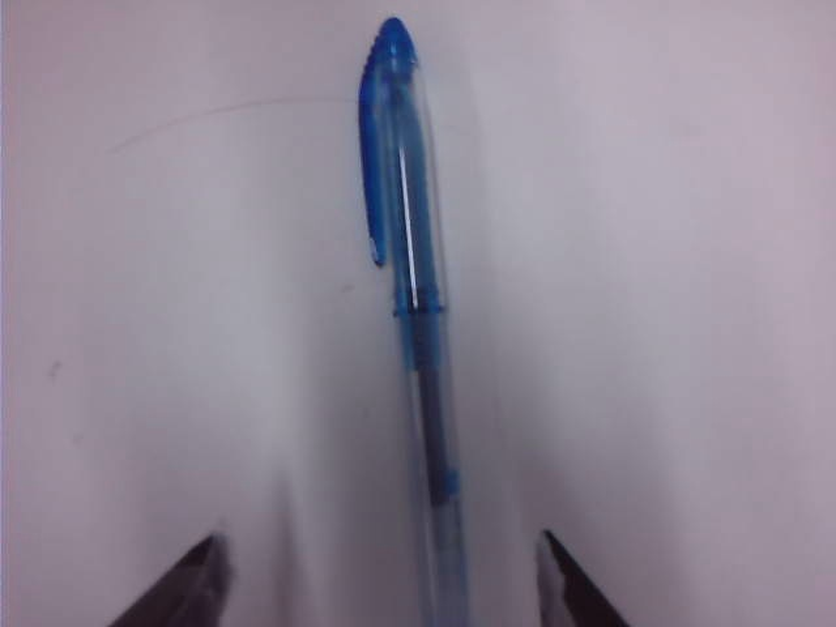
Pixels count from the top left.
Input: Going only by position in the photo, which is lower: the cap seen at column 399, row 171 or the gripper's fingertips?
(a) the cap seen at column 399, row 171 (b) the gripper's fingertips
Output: b
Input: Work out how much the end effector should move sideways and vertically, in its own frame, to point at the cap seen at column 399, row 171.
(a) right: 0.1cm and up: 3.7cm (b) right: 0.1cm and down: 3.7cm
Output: a
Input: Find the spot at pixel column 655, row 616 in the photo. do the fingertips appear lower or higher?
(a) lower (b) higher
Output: b
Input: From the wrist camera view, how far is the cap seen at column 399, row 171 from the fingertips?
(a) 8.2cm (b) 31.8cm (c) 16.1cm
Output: a
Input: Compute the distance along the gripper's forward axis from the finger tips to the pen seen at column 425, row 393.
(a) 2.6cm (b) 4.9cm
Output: b
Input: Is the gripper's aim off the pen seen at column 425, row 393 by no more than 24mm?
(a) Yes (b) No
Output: a
